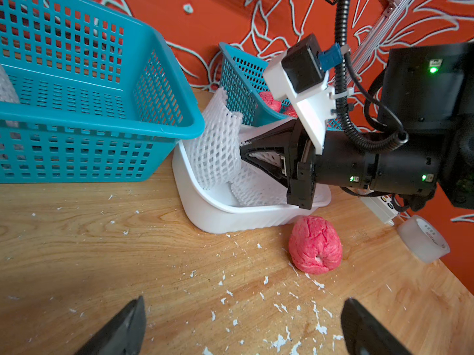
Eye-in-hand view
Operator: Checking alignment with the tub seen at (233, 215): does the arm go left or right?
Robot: left
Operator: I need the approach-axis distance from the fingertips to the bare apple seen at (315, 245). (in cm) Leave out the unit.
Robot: 15
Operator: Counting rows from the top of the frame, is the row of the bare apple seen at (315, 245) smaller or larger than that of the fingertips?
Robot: smaller
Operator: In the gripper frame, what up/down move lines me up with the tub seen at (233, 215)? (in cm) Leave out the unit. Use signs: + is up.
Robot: -5
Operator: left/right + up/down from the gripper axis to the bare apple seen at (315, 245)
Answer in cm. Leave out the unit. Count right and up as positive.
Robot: +9, -10
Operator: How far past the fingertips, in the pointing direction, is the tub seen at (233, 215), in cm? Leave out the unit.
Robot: 14
